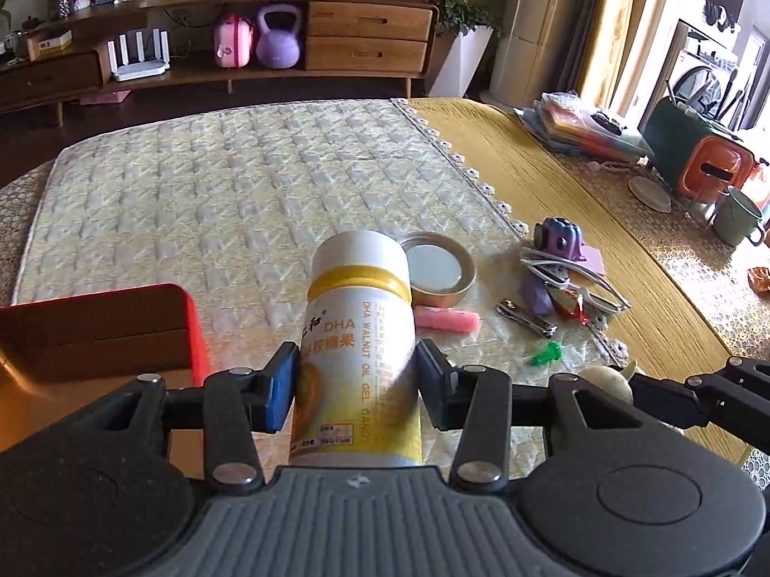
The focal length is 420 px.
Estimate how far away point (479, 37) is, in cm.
159.2
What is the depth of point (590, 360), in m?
0.313
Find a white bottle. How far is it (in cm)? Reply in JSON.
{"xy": [356, 413], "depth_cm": 11.1}
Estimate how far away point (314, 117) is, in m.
0.565
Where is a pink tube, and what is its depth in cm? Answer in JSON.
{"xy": [431, 318], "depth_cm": 31.9}
